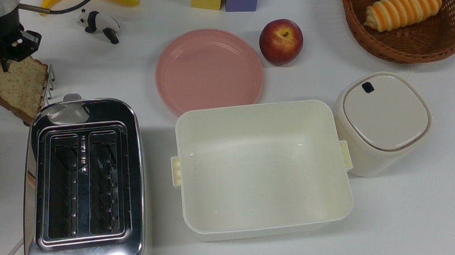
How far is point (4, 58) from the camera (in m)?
0.78
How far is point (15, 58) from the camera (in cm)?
77.6
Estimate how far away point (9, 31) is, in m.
0.70
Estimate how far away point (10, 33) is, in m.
0.72
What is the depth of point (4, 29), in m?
0.69
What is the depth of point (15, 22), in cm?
70.3
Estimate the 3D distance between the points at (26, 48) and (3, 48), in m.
0.03
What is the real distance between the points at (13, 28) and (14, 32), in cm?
1.5
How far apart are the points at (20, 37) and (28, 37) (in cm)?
1.4
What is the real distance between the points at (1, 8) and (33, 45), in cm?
11.3
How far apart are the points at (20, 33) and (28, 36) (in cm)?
1.3
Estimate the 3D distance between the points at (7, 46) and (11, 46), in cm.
3.4
